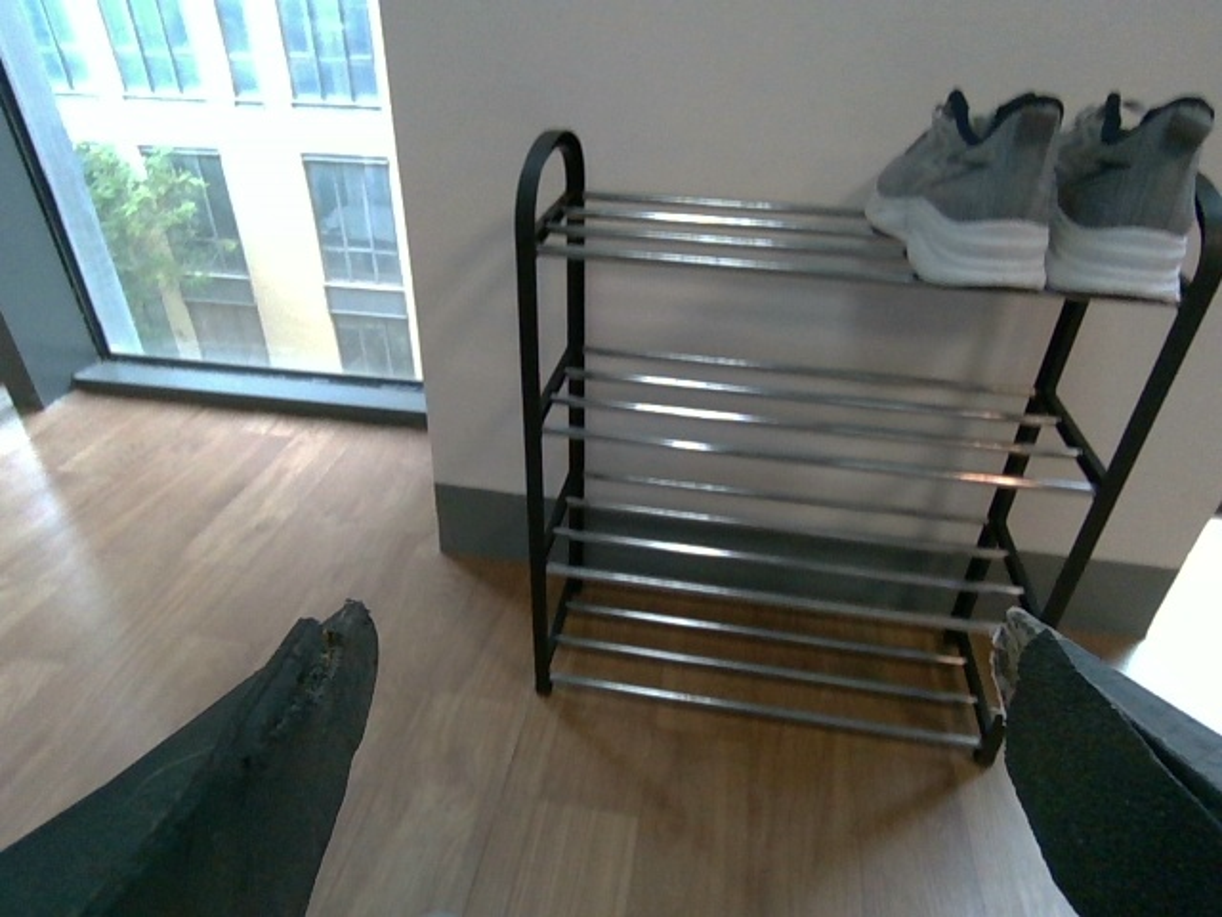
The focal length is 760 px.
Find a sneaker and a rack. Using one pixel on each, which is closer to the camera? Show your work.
Sneaker: at (1127, 182), depth: about 45.1 cm
Rack: at (871, 658), depth: about 84.6 cm
Compare the depths: 45.1 < 84.6
Answer: sneaker
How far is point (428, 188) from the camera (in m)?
0.747
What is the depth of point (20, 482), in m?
1.226
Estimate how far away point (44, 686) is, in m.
0.855
